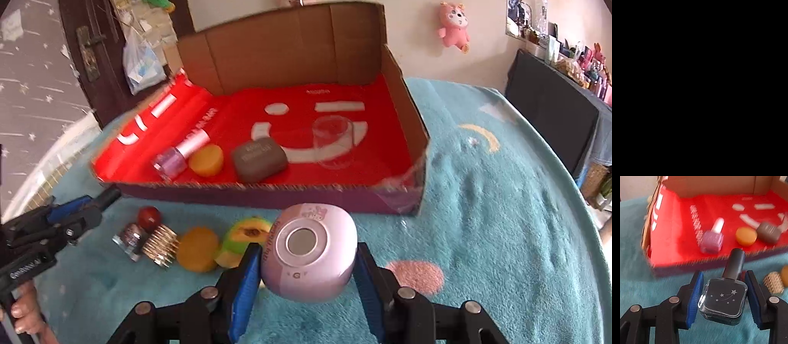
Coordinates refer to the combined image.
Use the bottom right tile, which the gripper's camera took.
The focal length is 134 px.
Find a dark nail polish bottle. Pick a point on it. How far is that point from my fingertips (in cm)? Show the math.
Where the fingertips would meet: pixel (722, 275), depth ≈ 13.1 cm
Dark nail polish bottle: pixel (723, 300), depth ≈ 9.1 cm
Forward = object depth − fingertip depth = 9.1 − 13.1 = -4.0 cm
Right of the fingertips ≈ 0.0 cm
Down from the fingertips ≈ 1.0 cm
Total distance = √(forward² + right² + down²) = √((-4.0)² + 0.0² + 1.0²) = 4.1 cm
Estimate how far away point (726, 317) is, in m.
0.083
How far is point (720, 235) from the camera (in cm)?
22.0
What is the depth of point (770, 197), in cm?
41.2
